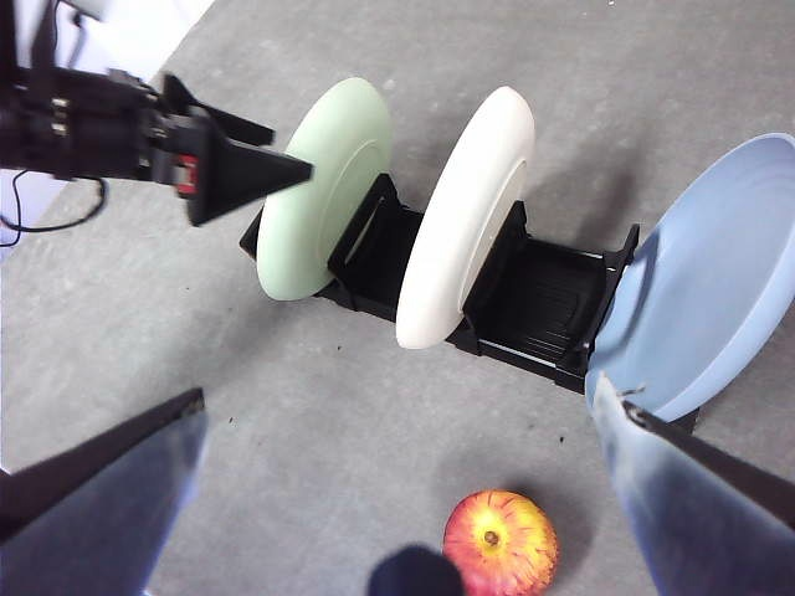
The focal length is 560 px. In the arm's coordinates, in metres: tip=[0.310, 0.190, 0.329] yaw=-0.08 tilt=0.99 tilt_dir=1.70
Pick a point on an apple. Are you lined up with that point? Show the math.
Apple: at (502, 543)
Spot straight below the gripper: (529, 566)
Offset right in the image ≈ -0.014 m
Offset up in the image ≈ 0.014 m
Image right, in the arm's axes = (cos(yaw), sin(yaw)) = (cos(-0.08), sin(-0.08)) = (0.997, -0.080)
Image up, in the arm's axes = (-sin(yaw), cos(yaw)) = (0.080, 0.997)
Move = offset right × image right + offset up × image up = -0.014 × (0.997, -0.080) + 0.014 × (0.080, 0.997) = (-0.013, 0.015) m
Target = tip + move = (0.310, 0.190) + (-0.013, 0.015) = (0.297, 0.205) m
Length of the move = √((-0.013)² + 0.015²) = 0.01985 m
Lined up (within 0.02 m)? 0.01985 < 0.02, so yes
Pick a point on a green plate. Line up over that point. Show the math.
Green plate: at (328, 186)
Spot straight below the gripper: (529, 566)
Offset right in the image ≈ -0.108 m
Offset up in the image ≈ 0.248 m
Image right, in the arm's axes = (cos(yaw), sin(yaw)) = (cos(-0.08), sin(-0.08)) = (0.997, -0.080)
Image up, in the arm's axes = (-sin(yaw), cos(yaw)) = (0.080, 0.997)
Move = offset right × image right + offset up × image up = -0.108 × (0.997, -0.080) + 0.248 × (0.080, 0.997) = (-0.088, 0.256) m
Target = tip + move = (0.310, 0.190) + (-0.088, 0.256) = (0.222, 0.446) m
Length of the move = √((-0.088)² + 0.256²) = 0.271 m
Lined up before the move (within 0.02 m)? 0.271 ≥ 0.02, so no
